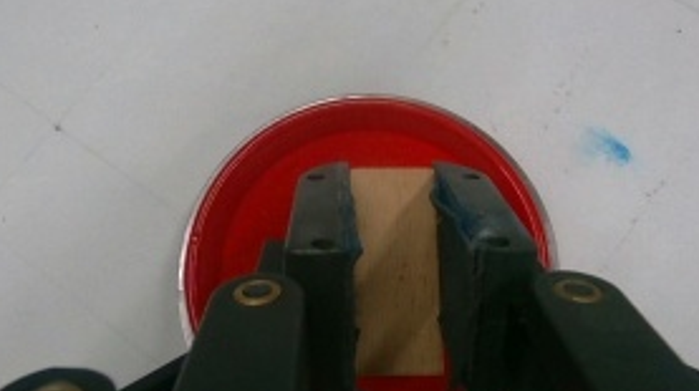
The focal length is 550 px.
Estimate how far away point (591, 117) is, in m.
0.136
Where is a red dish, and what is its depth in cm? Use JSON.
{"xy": [367, 129], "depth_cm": 12.3}
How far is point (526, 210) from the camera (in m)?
0.117
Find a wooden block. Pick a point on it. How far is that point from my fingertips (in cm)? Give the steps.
Where the fingertips would meet: at (385, 223), depth ~ 10.8 cm
Wooden block: at (394, 273), depth ~ 10.2 cm
Forward = object depth - fingertip depth = 10.2 - 10.8 = -0.6 cm
Right of the fingertips ~ 0.2 cm
Down from the fingertips ~ 0.9 cm
Total distance = sqrt(forward**2 + right**2 + down**2) = sqrt((-0.6)**2 + 0.2**2 + 0.9**2) = 1.1 cm
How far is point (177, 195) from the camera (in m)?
0.135
